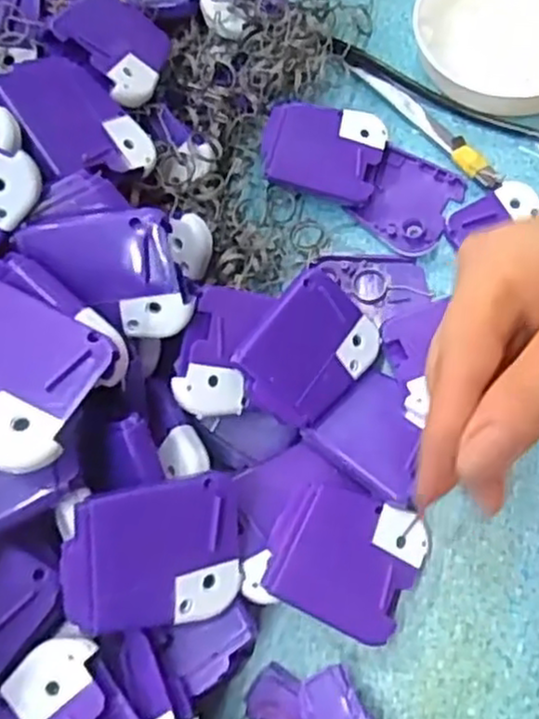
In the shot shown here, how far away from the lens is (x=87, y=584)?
0.902 feet

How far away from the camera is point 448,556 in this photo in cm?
31.5

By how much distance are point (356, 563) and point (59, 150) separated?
20.8cm

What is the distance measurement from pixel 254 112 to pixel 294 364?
15.3 cm

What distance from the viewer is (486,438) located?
0.218 metres

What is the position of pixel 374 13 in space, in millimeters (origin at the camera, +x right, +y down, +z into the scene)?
(65, -213, 402)

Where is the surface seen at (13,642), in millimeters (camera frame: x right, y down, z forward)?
(-82, 93, 280)

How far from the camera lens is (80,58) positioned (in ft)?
1.073

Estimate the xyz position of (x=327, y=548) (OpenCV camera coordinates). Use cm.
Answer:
(2.7, 7.4, 30.1)

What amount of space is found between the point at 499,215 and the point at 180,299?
16.3 centimetres

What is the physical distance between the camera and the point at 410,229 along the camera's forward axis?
0.354 meters

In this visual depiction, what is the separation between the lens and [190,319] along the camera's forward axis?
0.989 feet

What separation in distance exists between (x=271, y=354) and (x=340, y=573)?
0.093m

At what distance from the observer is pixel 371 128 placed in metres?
0.361

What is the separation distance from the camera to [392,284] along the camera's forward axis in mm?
352

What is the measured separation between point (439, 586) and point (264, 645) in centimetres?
7.8

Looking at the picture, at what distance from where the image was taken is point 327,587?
29.8cm

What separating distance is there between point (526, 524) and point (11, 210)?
24.8 centimetres
